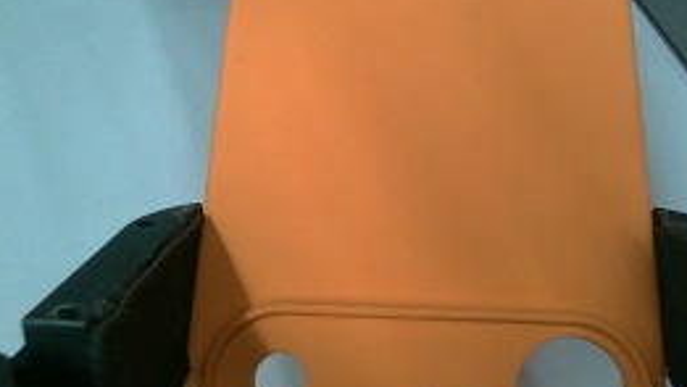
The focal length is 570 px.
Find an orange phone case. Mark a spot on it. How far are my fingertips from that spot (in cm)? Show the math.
Where the fingertips would meet: at (410, 228), depth ~ 11.2 cm
Orange phone case: at (430, 230), depth ~ 8.2 cm
Ahead = object depth - fingertip depth = 8.2 - 11.2 = -3.0 cm
Right of the fingertips ~ 0.1 cm
Down from the fingertips ~ -0.1 cm
Total distance = sqrt(ahead**2 + right**2 + down**2) = sqrt((-3.0)**2 + 0.1**2 + (-0.1)**2) = 3.0 cm
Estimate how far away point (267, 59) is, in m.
0.09
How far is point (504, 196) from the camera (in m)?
0.08
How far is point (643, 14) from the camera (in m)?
0.17
